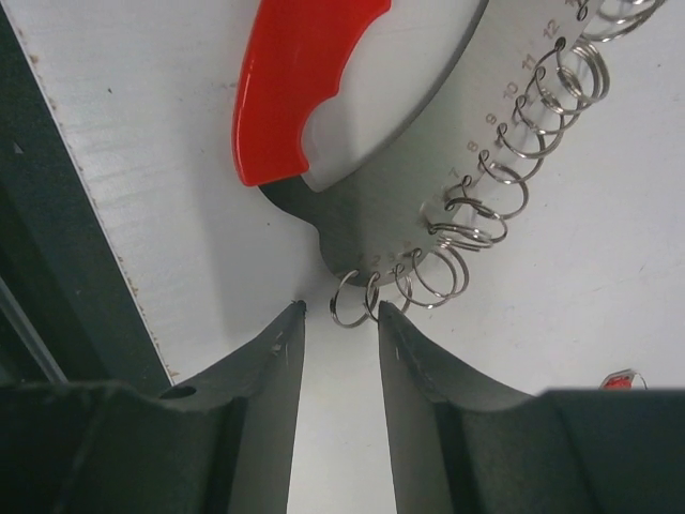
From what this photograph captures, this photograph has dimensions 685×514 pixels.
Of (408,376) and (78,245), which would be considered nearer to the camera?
(408,376)

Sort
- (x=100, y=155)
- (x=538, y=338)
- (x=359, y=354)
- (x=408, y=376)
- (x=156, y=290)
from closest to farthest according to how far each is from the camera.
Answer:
(x=408, y=376) < (x=100, y=155) < (x=156, y=290) < (x=359, y=354) < (x=538, y=338)

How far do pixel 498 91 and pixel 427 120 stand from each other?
0.086 feet

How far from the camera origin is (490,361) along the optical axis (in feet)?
0.67

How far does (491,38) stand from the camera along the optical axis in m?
0.12

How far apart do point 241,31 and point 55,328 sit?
4.03 inches

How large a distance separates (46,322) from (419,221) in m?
0.12

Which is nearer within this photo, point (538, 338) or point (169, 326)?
point (169, 326)

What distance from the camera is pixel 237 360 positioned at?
0.299 ft

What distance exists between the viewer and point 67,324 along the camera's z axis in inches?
5.00

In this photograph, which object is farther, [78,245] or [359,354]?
[359,354]

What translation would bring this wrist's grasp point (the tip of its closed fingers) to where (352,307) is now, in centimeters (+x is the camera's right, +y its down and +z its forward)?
(0.5, 0.0, 0.9)

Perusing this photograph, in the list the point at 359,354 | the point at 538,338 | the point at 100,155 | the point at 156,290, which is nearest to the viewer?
the point at 100,155

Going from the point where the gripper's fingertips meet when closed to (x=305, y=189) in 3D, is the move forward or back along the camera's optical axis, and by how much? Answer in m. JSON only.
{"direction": "back", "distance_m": 0.022}

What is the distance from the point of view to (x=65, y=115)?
0.326 ft

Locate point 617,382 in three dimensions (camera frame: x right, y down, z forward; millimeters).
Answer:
(169, 75, 256)

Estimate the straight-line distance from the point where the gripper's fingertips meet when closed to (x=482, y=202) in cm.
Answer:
6.6

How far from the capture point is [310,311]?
15.3cm

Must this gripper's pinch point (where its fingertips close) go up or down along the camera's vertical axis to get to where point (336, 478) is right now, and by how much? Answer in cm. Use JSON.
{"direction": "down", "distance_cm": 9.2}

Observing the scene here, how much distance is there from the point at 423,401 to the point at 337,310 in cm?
9.0

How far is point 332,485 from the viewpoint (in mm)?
212

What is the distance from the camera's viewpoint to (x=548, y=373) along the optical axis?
9.00 inches

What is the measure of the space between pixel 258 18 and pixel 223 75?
1.6 cm

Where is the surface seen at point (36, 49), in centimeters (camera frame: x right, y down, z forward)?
(-6.8, -4.7, 9.2)

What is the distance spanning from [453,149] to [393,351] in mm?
76

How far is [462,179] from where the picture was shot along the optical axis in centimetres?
14.5

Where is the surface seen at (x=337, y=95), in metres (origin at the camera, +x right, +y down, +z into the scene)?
(-0.002, -0.047, 0.118)
